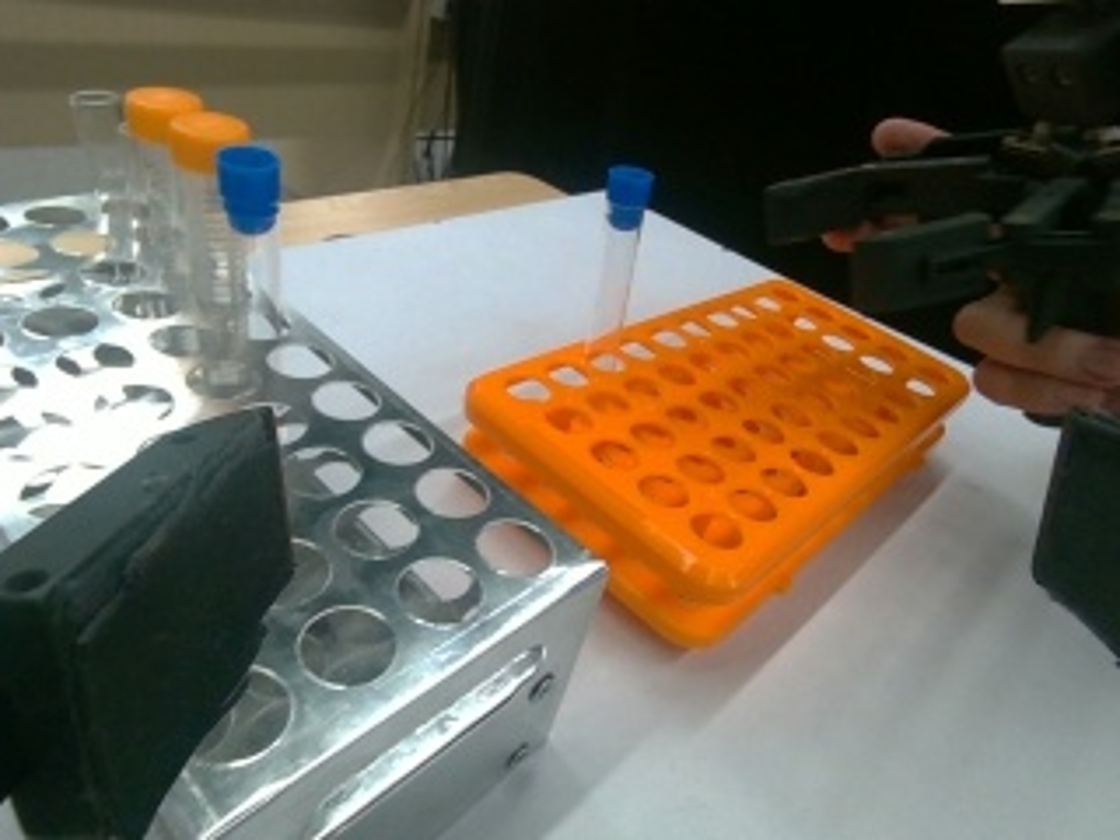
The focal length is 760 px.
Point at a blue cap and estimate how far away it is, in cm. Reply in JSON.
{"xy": [250, 166], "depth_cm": 19.6}
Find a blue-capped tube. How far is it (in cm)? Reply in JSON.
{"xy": [628, 183], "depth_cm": 27.1}
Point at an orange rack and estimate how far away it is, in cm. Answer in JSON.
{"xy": [701, 442], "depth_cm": 28.4}
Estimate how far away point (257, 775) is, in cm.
12.4
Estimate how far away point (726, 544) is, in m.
0.249
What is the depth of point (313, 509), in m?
0.176
